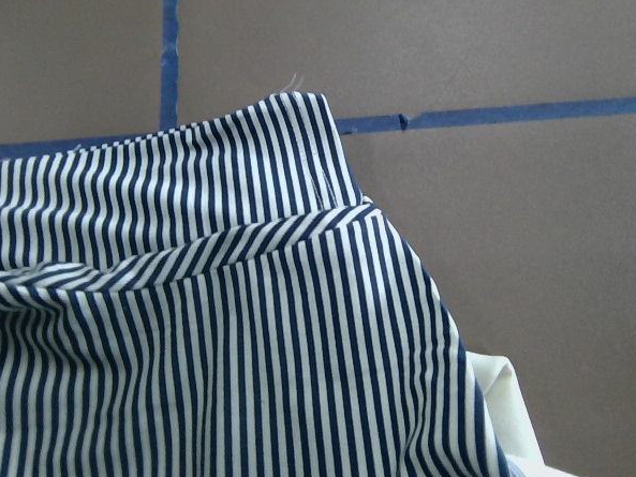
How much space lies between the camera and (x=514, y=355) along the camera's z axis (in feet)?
0.74

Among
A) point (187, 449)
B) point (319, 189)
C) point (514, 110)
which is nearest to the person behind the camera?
point (187, 449)

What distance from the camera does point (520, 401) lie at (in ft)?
0.69

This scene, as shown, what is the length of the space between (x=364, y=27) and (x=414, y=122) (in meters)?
0.07

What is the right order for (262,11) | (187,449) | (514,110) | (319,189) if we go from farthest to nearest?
(262,11) > (514,110) > (319,189) > (187,449)

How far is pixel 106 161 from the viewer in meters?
0.26

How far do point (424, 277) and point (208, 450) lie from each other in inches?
4.55

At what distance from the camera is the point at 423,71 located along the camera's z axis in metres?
0.28

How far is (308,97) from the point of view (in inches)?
9.93

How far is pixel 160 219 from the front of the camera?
0.23 m

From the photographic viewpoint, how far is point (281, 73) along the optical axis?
280mm

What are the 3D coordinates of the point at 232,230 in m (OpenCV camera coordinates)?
(-0.038, -0.003, 0.220)

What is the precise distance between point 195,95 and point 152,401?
16.3 centimetres

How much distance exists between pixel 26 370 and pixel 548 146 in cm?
27.4

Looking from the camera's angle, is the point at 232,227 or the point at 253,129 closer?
the point at 232,227

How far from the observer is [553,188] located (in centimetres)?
25.1

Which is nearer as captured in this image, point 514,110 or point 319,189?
point 319,189

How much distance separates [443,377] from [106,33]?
0.27 m

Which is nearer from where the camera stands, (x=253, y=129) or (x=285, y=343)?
(x=285, y=343)

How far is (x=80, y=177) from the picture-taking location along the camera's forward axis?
250 mm

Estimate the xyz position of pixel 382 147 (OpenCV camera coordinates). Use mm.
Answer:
(34, -48, 263)

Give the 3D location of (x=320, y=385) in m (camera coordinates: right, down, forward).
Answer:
(0.001, 0.061, 0.206)

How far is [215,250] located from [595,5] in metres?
0.26
